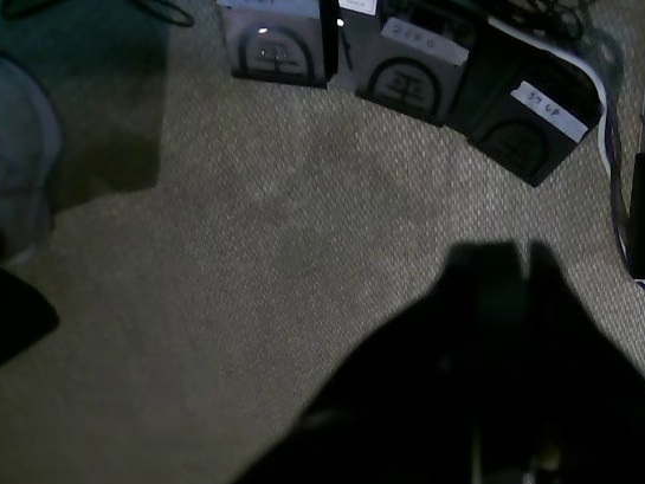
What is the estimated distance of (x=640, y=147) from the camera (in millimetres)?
627

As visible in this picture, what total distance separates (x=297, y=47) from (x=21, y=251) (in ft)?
1.321

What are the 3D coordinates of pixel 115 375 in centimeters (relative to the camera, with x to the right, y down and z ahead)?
(-28.1, 19.3, 99.8)

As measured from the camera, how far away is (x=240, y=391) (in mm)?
966

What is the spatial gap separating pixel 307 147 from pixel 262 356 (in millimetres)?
320

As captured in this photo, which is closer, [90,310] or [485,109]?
[485,109]

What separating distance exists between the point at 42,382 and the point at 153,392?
0.158 m

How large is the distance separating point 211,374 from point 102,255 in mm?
213

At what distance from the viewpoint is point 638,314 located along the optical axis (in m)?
0.775

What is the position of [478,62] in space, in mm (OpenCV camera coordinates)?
(151, -174, 628)

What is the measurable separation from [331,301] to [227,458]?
1.207 feet

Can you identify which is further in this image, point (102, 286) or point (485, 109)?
point (102, 286)

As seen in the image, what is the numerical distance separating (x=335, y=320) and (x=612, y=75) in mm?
455

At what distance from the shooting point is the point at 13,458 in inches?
45.27

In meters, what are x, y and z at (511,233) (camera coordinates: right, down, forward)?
(0.223, -0.012, 0.747)

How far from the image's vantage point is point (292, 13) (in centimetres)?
64.7

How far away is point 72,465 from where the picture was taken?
3.710ft

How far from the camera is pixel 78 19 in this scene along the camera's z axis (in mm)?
732

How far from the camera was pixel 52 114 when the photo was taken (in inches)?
31.04

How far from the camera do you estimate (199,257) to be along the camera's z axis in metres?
0.858
